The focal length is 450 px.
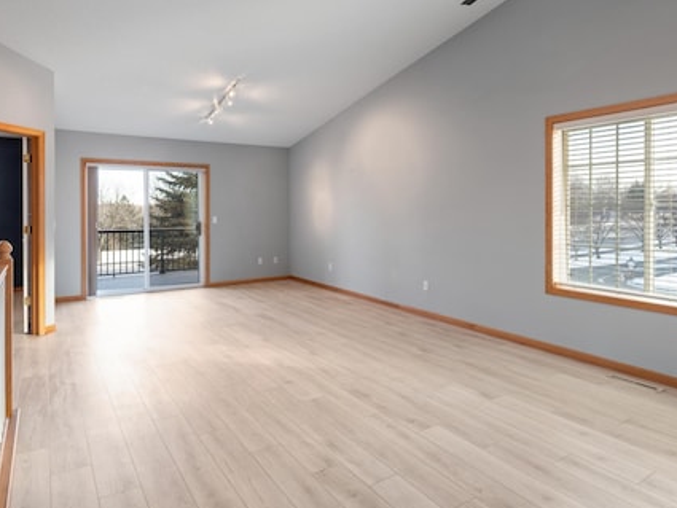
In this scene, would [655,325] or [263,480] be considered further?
[655,325]

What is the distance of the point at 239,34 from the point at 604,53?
3.17 m

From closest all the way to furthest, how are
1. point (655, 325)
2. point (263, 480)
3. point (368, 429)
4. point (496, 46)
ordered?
point (263, 480) < point (368, 429) < point (655, 325) < point (496, 46)

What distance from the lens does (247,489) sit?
2.18 meters

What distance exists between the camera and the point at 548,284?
4263 millimetres

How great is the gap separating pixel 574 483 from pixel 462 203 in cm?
311

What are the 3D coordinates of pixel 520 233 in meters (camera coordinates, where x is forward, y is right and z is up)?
(4.45, 1.73, 0.21)

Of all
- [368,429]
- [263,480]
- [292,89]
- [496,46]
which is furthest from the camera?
[292,89]

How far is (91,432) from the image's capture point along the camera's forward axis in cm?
263

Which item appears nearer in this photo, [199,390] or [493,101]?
[199,390]

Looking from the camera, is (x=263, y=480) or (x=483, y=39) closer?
(x=263, y=480)

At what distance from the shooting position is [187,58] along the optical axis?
4428 millimetres

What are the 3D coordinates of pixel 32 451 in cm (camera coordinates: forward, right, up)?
(241, -164, -105)

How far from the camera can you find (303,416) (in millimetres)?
2913

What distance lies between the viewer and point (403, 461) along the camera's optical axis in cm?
245

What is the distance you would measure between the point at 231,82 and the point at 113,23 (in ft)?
5.44

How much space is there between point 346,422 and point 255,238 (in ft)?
17.7

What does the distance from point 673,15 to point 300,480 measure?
4029 mm

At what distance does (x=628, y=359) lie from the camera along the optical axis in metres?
3.79

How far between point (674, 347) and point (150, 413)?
3736mm

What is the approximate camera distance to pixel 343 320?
5310 millimetres

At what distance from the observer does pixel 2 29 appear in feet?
11.3

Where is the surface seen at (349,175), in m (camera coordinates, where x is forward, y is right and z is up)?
(6.59, 0.15, 1.16)
